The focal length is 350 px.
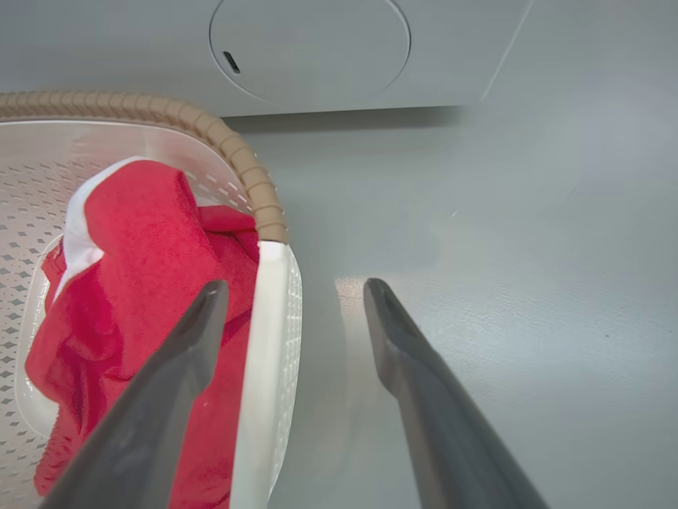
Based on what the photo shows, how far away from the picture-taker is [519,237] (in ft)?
0.82

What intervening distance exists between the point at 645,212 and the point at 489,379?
15.0cm

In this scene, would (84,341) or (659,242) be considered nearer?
(84,341)

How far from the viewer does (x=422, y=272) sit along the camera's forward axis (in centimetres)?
25.4

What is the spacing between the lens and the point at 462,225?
0.26 m

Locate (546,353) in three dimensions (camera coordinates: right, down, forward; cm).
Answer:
(13.3, 6.4, 23.0)

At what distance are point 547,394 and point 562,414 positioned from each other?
1.5 cm

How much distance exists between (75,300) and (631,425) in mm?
317

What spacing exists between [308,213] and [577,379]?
209 millimetres

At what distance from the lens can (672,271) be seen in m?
0.23

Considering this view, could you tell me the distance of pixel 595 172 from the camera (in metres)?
0.25

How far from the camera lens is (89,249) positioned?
148 mm

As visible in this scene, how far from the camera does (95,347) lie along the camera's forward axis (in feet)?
0.48

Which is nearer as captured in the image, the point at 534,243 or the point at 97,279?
the point at 97,279

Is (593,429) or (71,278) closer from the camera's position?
(71,278)

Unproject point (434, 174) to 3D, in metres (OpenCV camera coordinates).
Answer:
(0.070, -0.059, 0.270)

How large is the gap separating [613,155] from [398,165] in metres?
0.14

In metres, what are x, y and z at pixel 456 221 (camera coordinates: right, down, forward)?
(0.083, -0.023, 0.259)

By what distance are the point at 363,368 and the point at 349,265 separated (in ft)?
0.24

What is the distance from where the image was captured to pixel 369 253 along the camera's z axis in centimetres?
26.3

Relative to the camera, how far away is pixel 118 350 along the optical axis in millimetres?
151
